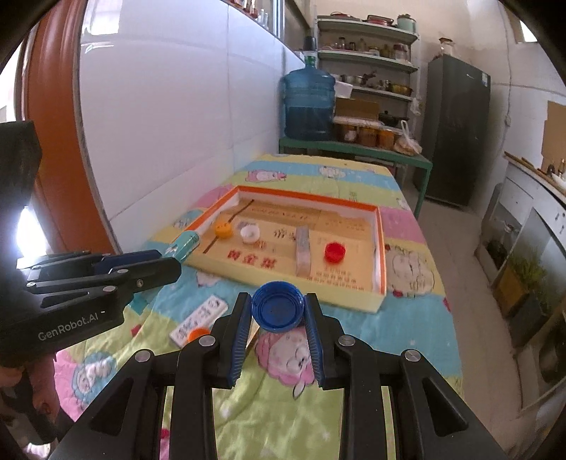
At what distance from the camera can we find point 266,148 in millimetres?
890

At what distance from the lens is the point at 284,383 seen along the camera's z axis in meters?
0.177

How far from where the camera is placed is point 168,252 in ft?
0.523

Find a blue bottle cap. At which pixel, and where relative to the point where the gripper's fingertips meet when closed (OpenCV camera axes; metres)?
(278, 306), offset (-0.002, 0.000, -0.008)

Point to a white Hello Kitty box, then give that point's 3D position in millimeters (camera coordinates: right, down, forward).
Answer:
[200, 317], at (-90, 85, 228)

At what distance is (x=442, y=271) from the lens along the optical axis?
3.275 feet

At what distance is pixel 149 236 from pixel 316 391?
37.6 cm

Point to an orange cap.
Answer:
(196, 333)

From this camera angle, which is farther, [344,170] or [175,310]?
[344,170]

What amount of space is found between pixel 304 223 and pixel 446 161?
1.980m

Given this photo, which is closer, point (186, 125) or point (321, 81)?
point (186, 125)

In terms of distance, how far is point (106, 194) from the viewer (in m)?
0.255

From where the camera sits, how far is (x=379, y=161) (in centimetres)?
157.5

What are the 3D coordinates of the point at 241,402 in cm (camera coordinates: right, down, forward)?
(-3.5, 14.8, 16.0)

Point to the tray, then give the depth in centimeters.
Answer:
[380,262], 28.0 centimeters

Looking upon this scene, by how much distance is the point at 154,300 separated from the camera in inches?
9.92

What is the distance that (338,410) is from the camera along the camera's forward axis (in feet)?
0.496

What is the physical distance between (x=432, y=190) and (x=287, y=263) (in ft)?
6.809

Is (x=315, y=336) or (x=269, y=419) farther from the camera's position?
(x=269, y=419)

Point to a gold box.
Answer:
[252, 334]

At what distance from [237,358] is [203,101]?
1.792ft

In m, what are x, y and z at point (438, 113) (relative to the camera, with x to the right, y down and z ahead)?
(1.396, -1.126, 1.268)
